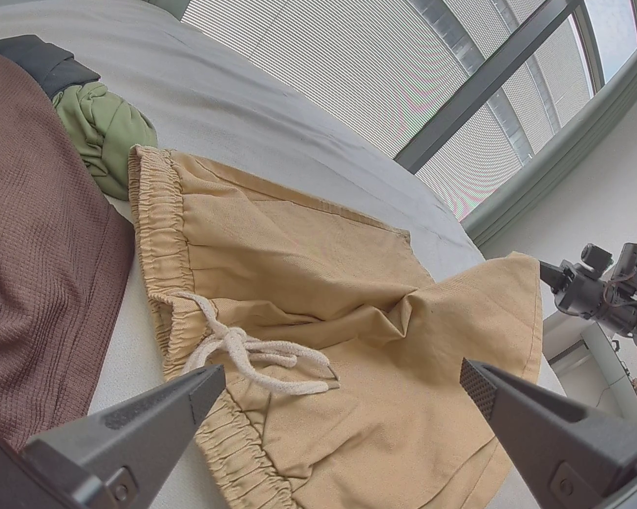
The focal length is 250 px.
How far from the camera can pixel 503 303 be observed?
22.2cm

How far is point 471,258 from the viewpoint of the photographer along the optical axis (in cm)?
90.5

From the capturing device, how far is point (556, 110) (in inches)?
42.91

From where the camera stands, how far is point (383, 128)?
1.265m

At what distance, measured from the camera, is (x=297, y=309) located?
0.577ft

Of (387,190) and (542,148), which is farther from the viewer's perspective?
(542,148)

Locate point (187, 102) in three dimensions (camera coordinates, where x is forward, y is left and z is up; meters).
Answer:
(0.319, 0.201, 0.225)

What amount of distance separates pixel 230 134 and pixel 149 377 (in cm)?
33.0

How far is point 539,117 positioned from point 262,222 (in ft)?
6.370

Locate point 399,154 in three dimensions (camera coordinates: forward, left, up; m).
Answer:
(1.399, -0.484, 0.600)

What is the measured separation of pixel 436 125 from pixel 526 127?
26.55 inches

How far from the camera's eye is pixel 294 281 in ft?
0.553

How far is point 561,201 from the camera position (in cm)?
135.7

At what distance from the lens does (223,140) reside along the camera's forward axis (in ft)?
1.054

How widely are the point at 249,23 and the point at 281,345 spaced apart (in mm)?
1209

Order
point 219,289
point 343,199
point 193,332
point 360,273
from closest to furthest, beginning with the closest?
1. point 193,332
2. point 219,289
3. point 360,273
4. point 343,199

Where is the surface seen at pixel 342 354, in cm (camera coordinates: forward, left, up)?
(20.7, -2.0, -8.5)

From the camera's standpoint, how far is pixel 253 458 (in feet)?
0.378

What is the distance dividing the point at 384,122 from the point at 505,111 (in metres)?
0.760

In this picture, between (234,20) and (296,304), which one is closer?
(296,304)

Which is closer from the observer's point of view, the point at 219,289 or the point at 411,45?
the point at 219,289

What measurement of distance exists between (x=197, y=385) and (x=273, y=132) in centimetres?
45.7

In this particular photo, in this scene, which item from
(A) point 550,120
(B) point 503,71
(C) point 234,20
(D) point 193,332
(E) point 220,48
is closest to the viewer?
(D) point 193,332
